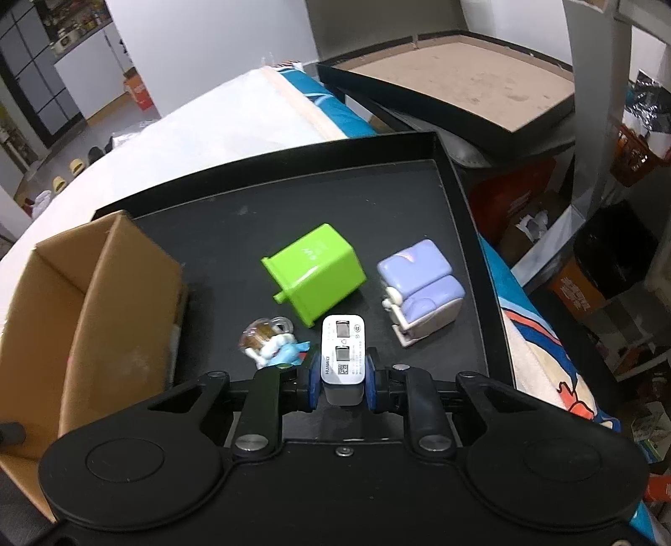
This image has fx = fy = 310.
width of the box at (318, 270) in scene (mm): 60
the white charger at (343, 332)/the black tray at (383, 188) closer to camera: white charger
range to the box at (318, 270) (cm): 18
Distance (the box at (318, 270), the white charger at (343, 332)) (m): 0.07
